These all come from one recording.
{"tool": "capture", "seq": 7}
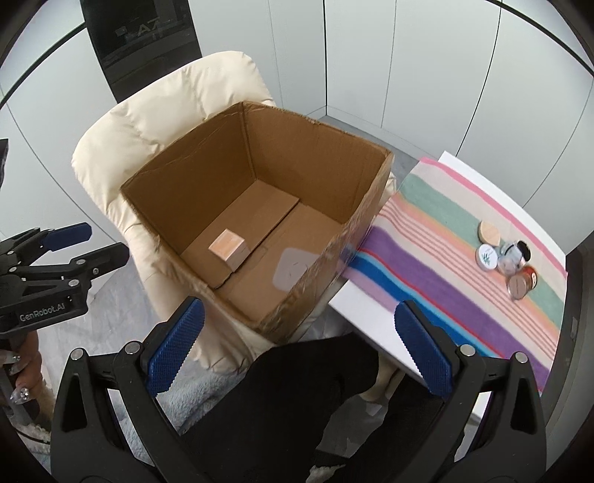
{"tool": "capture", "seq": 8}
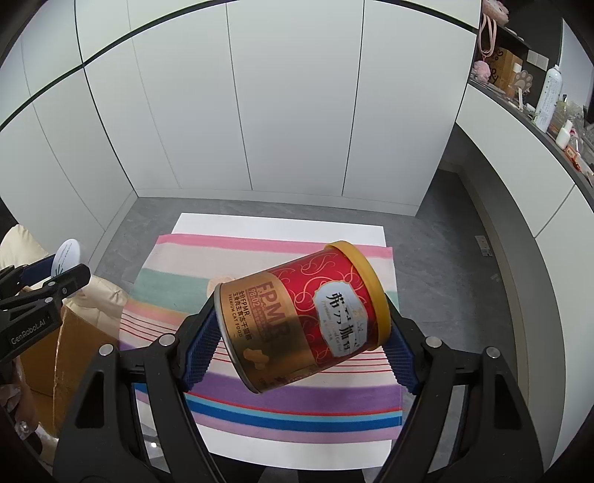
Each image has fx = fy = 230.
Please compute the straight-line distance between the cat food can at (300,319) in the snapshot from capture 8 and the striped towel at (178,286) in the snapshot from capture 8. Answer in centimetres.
46.7
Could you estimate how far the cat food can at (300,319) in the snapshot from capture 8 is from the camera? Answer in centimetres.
7.7
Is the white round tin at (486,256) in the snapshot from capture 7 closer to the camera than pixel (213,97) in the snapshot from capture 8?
yep
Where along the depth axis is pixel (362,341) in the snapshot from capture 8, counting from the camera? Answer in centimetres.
8.0
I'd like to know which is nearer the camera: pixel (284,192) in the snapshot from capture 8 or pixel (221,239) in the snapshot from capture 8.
pixel (221,239) in the snapshot from capture 8
